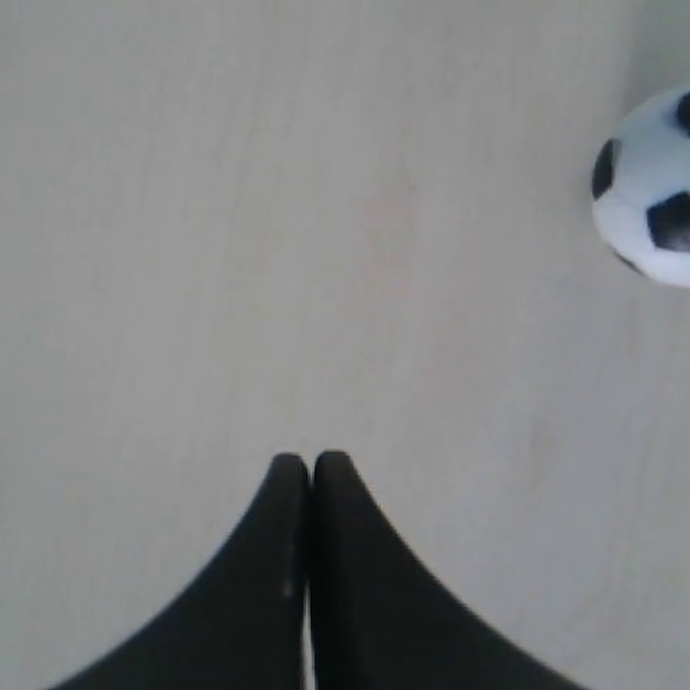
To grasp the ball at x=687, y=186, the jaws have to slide right.
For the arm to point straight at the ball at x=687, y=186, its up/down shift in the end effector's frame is 5.2 cm up.
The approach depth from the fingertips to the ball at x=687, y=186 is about 1 centimetre.
